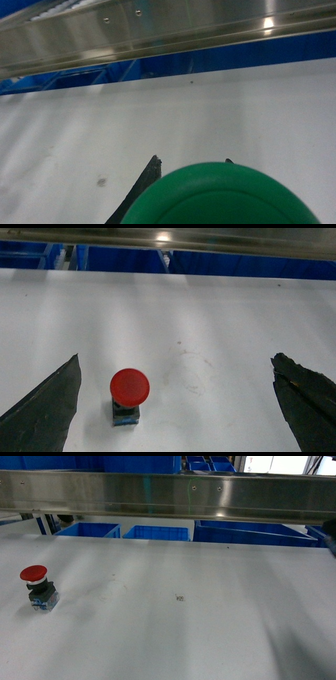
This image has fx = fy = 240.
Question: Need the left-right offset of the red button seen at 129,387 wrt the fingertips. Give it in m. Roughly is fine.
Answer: 0.03 m to the left

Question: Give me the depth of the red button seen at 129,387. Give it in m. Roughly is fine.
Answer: 0.22 m

